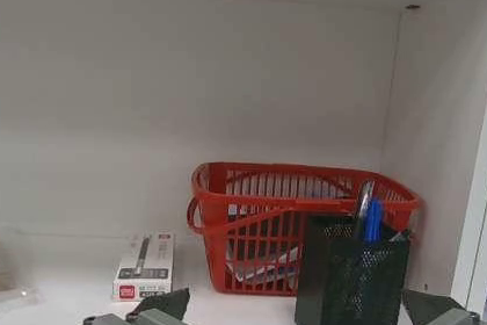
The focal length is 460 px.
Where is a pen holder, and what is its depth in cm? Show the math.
Location: (350, 286)
Endpoints: (301, 273), (401, 287)
Apparent span = sqrt((401 - 301)**2 + (287 - 273)**2) = 101 px
Physical span ~ 8.9 cm
Distance from the camera = focal length * physical span / apparent span = 460 * 8.9 / 101 = 40.5 cm
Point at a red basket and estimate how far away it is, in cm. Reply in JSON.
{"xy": [254, 207], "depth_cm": 45.8}
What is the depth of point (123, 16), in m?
0.56
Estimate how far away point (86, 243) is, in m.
0.60
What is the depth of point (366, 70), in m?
0.61
